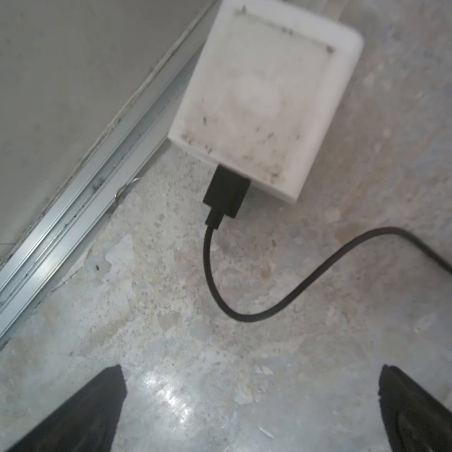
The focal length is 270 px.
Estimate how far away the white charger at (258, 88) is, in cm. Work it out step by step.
Actual span ≈ 5.3 cm
Edge pixels: (197, 62), (332, 120)
Span in the image = sqrt((332 - 197)^2 + (120 - 62)^2) = 147 px
Distance from the camera = focal length * actual span / span in the image = 270 * 5.3 / 147 = 9.7 cm
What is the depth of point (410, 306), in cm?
11.8
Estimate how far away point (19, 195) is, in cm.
17.1
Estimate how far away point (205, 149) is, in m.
0.099
